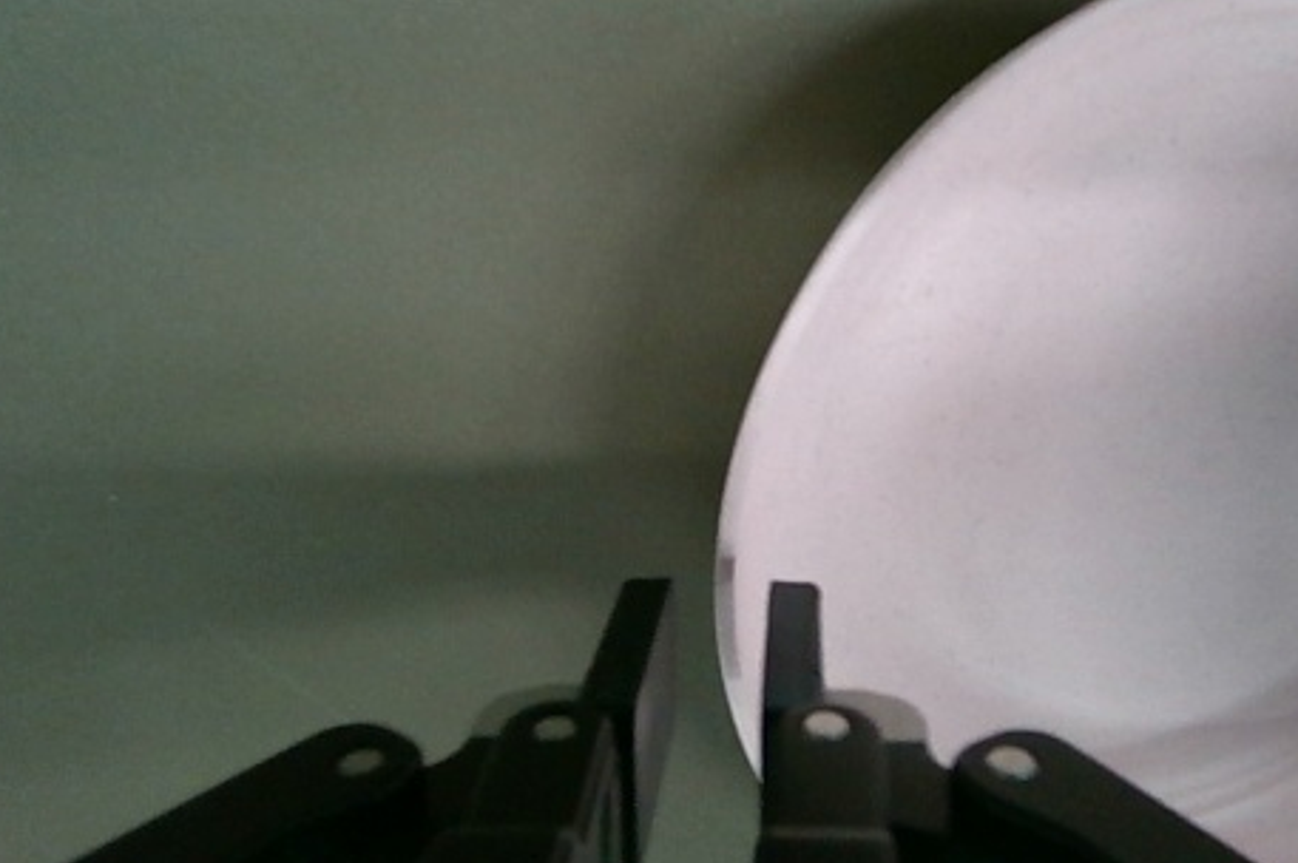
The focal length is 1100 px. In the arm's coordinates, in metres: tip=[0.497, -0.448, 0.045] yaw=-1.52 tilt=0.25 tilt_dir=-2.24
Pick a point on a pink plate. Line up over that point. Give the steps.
Pink plate: at (1205, 410)
Spot straight below the gripper: (684, 538)
Gap right in the image ≈ 0.096 m
Gap up in the image ≈ 0.024 m
Image right, in the arm's axes = (cos(yaw), sin(yaw)) = (cos(-1.52), sin(-1.52)) = (0.051, -0.999)
Image up, in the arm's axes = (-sin(yaw), cos(yaw)) = (0.999, 0.051)
Move = gap right * image right + gap up * image up = 0.096 * (0.051, -0.999) + 0.024 * (0.999, 0.051) = (0.029, -0.095) m
New position = tip + move = (0.497, -0.448) + (0.029, -0.095) = (0.526, -0.543) m
Length of the move = sqrt(0.029^2 + (-0.095)^2) = 0.099 m
Lined up already (within 0.02 m)? 0.099 >= 0.02, so no
